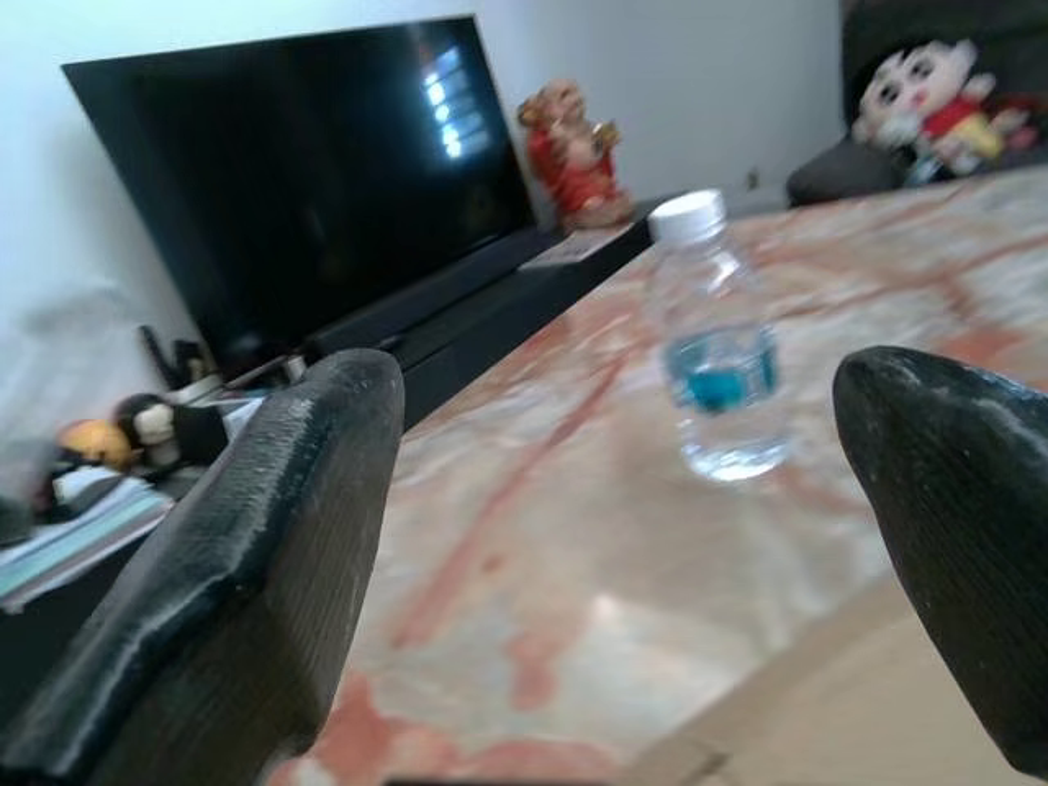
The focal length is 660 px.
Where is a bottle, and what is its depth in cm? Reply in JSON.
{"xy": [708, 307], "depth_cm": 29.2}
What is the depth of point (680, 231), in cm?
28.4
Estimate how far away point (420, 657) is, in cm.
28.0
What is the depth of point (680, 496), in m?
0.325
